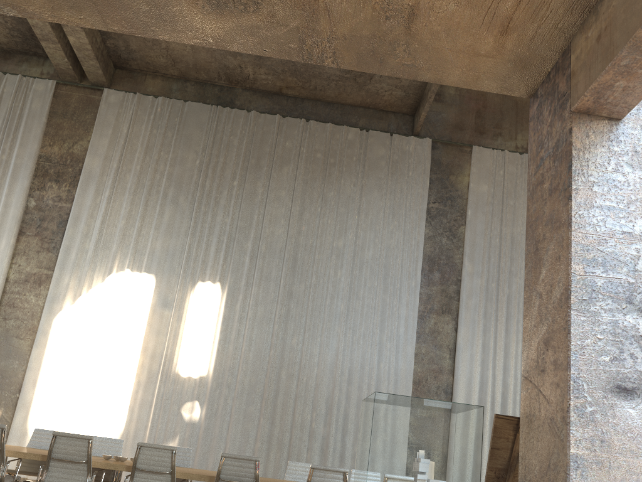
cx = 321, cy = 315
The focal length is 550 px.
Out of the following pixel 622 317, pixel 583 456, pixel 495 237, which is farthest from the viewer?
pixel 495 237

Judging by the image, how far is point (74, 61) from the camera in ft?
40.6

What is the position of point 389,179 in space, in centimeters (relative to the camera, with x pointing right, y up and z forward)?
(155, 310, 1259)

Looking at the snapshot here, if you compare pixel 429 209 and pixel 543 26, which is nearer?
pixel 543 26

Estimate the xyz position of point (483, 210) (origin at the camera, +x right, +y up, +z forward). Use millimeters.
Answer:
(3706, 2399, 12601)

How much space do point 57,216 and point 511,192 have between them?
10.2 meters

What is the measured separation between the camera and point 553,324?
3253 millimetres

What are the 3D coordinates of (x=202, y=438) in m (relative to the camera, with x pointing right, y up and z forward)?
(-2.34, -2.41, 10.84)

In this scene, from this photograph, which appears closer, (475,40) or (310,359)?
(475,40)

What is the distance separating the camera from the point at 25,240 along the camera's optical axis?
11785 millimetres

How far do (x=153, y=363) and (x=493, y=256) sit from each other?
7676mm

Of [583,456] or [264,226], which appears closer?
[583,456]

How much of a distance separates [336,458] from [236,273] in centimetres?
439

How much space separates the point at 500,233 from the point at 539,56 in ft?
30.1

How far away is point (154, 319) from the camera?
1141cm

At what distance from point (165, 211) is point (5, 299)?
12.3 feet

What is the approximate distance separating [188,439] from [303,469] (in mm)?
3851

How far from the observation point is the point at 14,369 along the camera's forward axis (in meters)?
11.1

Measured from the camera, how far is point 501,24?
11.5ft

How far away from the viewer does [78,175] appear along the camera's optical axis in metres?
12.2

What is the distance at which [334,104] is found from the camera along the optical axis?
1320 centimetres

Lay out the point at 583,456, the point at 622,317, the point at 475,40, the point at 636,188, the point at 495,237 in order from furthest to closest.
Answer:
the point at 495,237 → the point at 475,40 → the point at 636,188 → the point at 622,317 → the point at 583,456

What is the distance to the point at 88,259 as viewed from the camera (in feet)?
38.1
